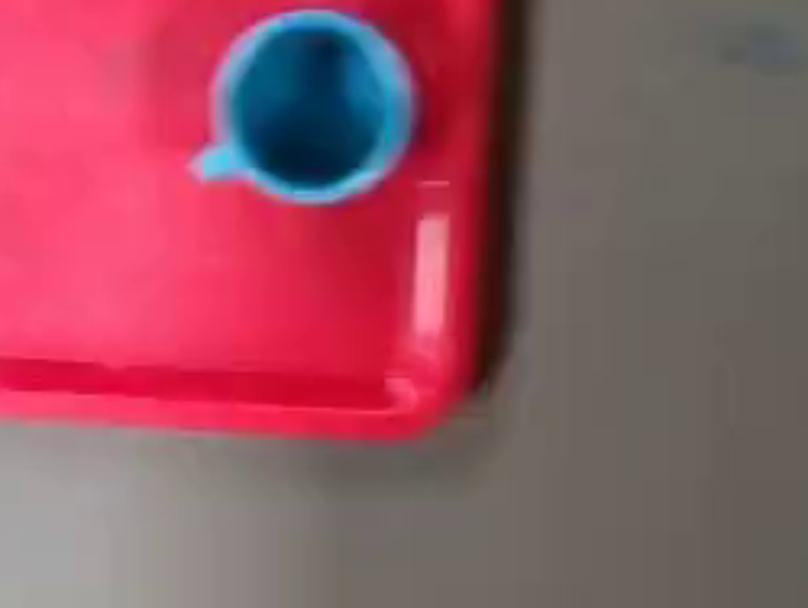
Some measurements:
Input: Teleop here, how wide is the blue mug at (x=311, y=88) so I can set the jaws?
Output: Approx. 8.3cm
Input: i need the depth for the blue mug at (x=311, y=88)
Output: Approx. 55.3cm
